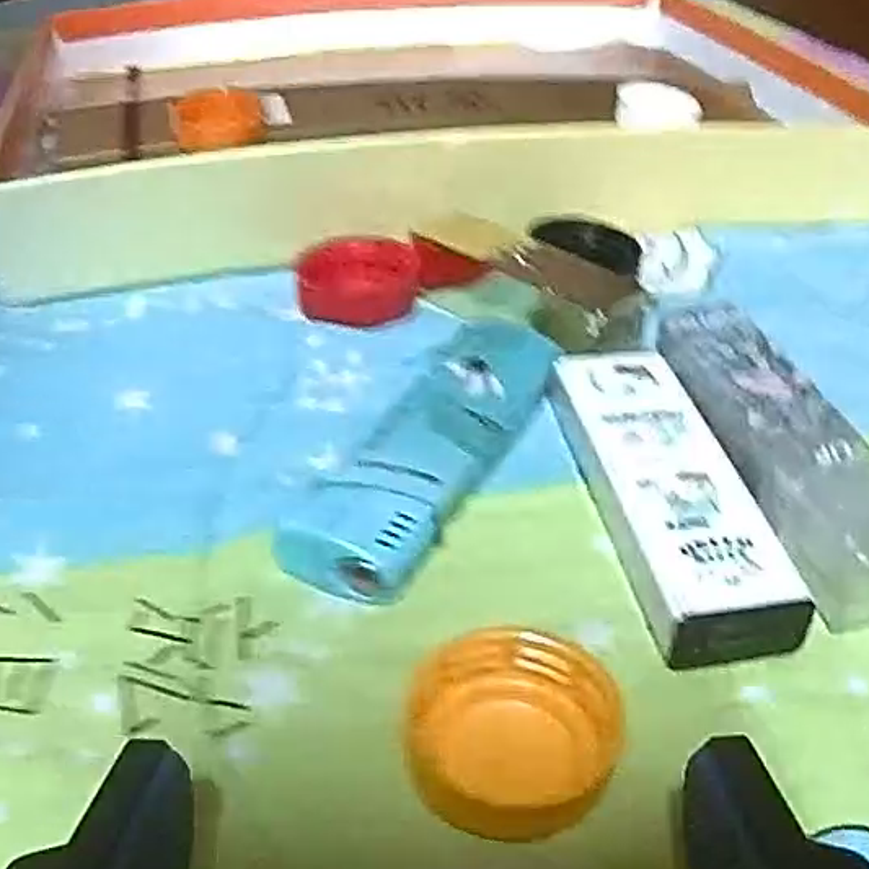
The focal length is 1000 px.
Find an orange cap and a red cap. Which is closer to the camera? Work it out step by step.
Orange cap: at (511, 731), depth ~ 13.0 cm
Red cap: at (356, 281), depth ~ 23.7 cm
Compare the depths: 13.0 < 23.7
Closer to the camera: orange cap
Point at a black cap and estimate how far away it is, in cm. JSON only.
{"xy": [586, 245], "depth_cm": 24.8}
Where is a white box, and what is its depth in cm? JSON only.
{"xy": [679, 511], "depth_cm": 16.8}
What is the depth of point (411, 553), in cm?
16.3
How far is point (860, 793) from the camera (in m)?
0.13
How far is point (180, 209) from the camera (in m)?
0.24
